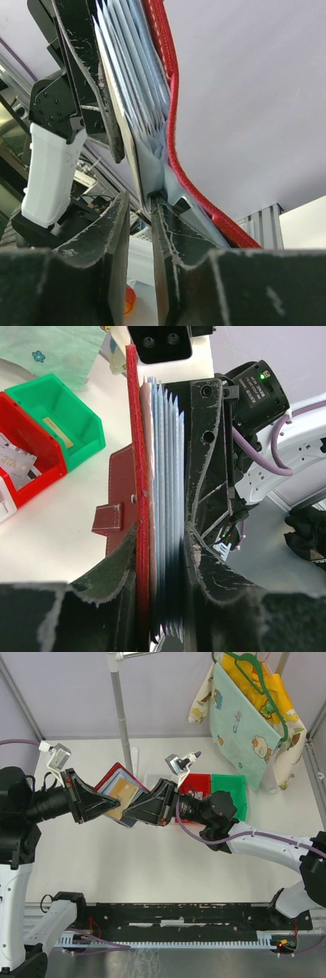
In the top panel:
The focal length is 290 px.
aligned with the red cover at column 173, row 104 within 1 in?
No.

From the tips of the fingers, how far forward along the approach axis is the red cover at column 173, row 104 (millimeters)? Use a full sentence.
The forward distance from the fingertips along the approach axis to the red cover at column 173, row 104 is 16 mm.

